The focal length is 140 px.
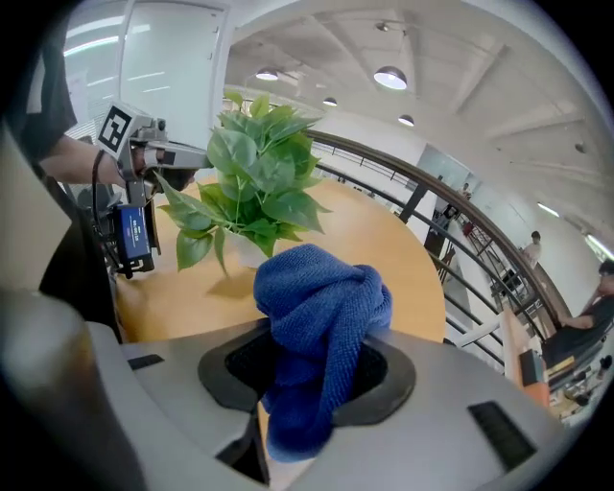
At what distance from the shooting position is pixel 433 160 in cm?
412.3

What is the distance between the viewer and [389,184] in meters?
5.527

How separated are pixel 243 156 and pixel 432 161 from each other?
7150mm

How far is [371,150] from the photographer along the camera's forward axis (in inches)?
29.73

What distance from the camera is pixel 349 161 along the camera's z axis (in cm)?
596.4

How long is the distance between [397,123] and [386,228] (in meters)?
6.594

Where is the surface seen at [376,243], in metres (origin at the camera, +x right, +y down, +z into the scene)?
(0.239, -0.012, 0.478)

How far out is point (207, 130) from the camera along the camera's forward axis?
1201 millimetres

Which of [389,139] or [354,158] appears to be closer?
[389,139]

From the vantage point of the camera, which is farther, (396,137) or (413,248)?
(396,137)

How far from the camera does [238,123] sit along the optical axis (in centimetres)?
16.6

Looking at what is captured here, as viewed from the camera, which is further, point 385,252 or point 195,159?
point 385,252

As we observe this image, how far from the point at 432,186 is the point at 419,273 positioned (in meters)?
0.593

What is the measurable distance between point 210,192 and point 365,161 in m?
7.082

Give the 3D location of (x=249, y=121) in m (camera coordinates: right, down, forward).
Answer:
(-0.088, -0.189, 0.169)

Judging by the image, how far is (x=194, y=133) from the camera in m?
1.113

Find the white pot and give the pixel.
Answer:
(250, 251)

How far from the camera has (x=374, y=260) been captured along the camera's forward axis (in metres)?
0.416
